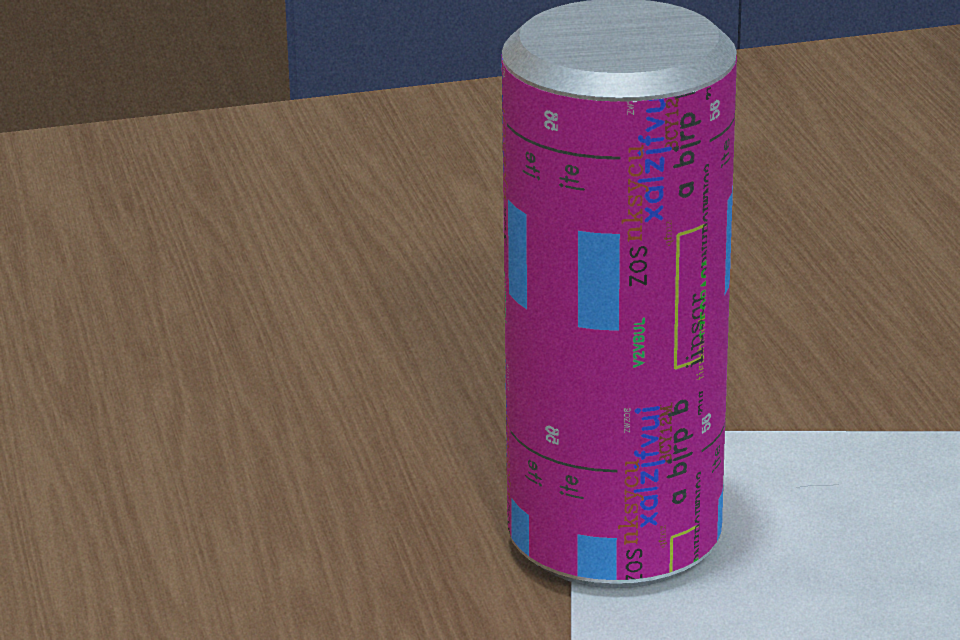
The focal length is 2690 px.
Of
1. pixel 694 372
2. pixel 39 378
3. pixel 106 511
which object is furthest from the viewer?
pixel 39 378

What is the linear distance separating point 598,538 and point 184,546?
107 millimetres

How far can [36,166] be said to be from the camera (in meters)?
0.877

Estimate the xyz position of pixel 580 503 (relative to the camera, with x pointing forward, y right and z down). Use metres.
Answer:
(0.635, 0.024, 0.043)

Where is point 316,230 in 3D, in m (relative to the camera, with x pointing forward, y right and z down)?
(0.831, -0.050, -0.028)

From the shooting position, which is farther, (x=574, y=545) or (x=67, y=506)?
(x=67, y=506)

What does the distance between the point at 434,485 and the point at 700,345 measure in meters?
0.104

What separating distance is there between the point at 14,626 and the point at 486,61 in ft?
4.700

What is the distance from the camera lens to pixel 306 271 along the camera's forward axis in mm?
806

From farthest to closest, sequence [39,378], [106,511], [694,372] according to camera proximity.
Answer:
1. [39,378]
2. [106,511]
3. [694,372]

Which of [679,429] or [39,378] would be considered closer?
[679,429]

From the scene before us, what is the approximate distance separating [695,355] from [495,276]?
0.186 meters

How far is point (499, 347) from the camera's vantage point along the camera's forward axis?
76.2 cm

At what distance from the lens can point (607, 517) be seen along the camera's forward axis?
0.635 metres

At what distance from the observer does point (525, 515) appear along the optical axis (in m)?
0.649

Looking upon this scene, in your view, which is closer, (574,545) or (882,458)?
(574,545)

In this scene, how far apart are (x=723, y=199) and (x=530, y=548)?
0.332 feet

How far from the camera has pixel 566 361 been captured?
0.619m

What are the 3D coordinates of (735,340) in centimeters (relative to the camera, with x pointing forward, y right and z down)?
(76.4, 7.2, 0.6)

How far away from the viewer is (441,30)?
2031mm

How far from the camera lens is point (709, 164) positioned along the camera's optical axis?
23.70 inches

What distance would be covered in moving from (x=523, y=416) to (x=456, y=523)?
54mm

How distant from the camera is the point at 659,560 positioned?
2.109ft
